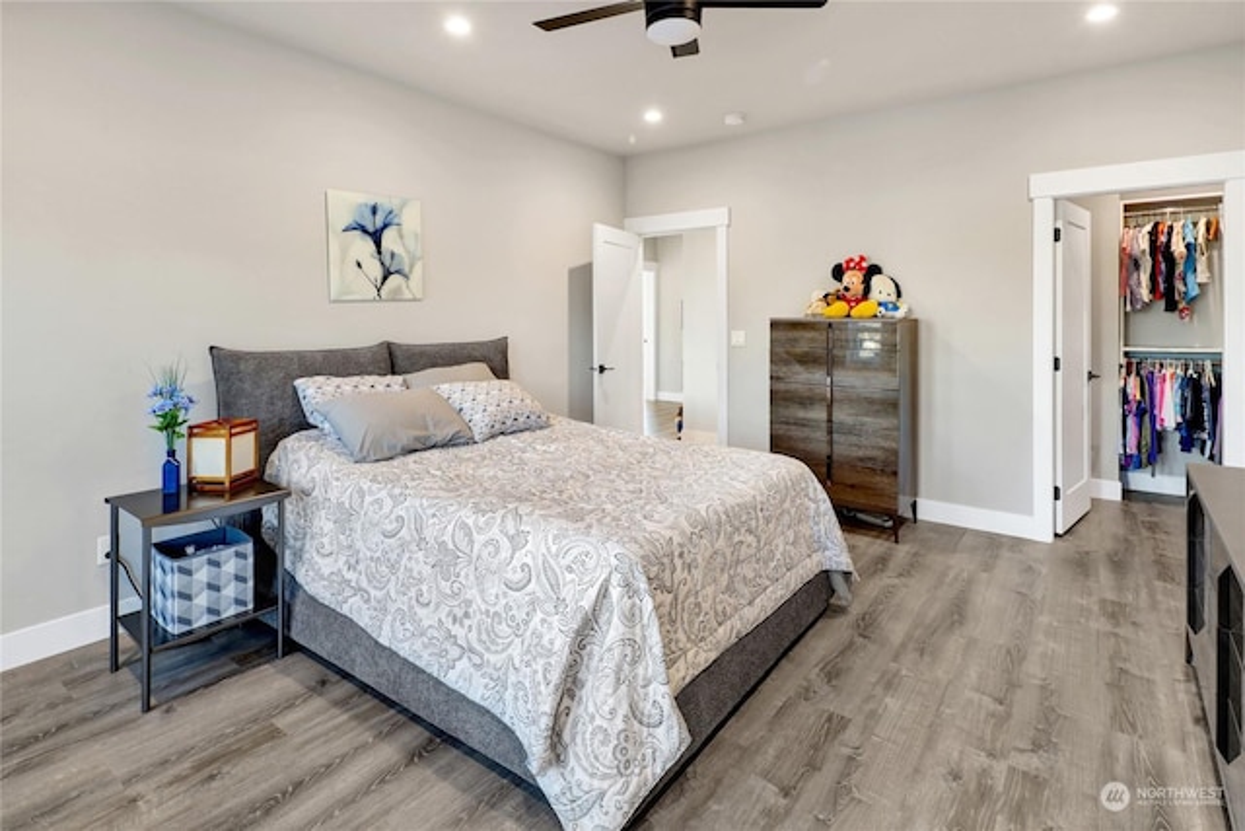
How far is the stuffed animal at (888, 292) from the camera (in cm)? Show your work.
Edges: (887, 274), (887, 317)
Actual size: about 27.5 cm
Size in pixels = 317 - 274 = 43 px
Focal length: about 670 px
Distance = focal length * actual size / size in pixels = 670 * 27.5 / 43 = 428.5 cm
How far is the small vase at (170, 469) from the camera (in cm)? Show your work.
Edges: (170, 448), (170, 495)
Actual size: about 17.9 cm
Size in pixels = 495 - 448 = 47 px
Distance = focal length * actual size / size in pixels = 670 * 17.9 / 47 = 255.2 cm
